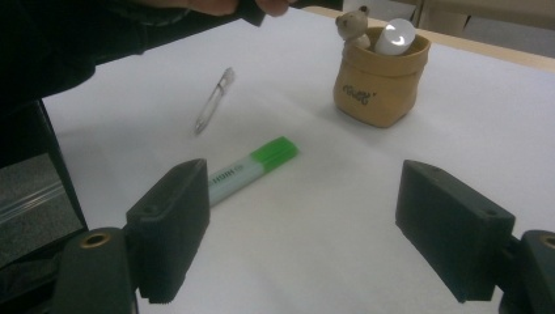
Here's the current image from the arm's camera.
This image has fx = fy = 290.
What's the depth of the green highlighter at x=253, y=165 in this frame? 9.8 in
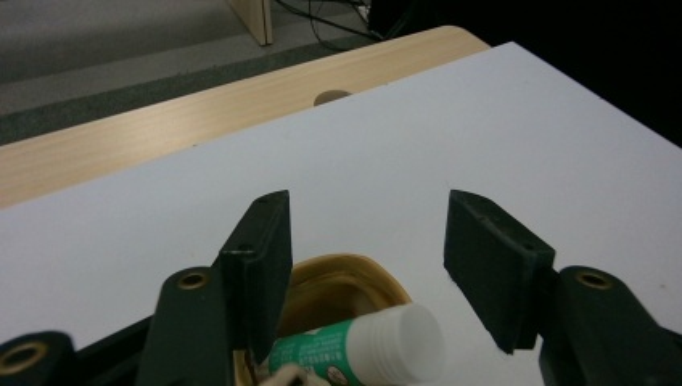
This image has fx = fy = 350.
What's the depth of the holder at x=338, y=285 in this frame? 6.5 in
